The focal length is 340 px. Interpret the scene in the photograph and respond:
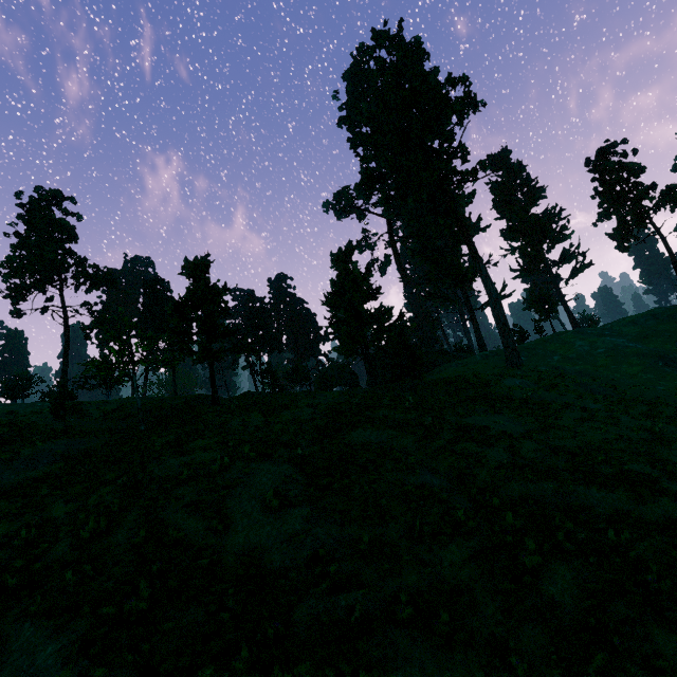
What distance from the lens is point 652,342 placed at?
1528 inches

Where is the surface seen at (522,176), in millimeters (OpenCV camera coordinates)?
(35649, -31539, 65750)

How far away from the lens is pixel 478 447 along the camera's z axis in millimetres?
14453

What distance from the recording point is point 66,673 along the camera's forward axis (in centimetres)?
584

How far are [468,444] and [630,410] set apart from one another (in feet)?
55.4

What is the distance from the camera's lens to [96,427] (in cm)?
2539

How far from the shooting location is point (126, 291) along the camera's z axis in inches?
2793

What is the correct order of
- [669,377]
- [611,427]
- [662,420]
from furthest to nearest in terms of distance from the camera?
[669,377] → [662,420] → [611,427]

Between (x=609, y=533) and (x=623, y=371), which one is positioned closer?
(x=609, y=533)

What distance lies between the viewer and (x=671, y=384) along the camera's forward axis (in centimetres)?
2883

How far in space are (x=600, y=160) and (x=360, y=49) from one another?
1845 inches

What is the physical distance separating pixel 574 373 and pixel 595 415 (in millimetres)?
12387

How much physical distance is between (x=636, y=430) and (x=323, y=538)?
20.4 meters

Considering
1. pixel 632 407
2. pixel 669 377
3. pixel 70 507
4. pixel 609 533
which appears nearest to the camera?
pixel 609 533

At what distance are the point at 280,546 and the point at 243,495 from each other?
2.82 m

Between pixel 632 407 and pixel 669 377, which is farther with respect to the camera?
pixel 669 377

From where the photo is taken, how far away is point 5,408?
2931cm

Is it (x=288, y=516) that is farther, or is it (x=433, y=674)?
(x=288, y=516)

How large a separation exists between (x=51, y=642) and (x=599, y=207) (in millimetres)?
57596

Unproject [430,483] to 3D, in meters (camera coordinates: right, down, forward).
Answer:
(3.12, 4.96, 11.55)

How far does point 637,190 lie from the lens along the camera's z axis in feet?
129

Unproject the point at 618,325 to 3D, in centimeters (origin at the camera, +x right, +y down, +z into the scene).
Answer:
(4053, -192, 4903)

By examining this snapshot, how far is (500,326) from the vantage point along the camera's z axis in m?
37.0
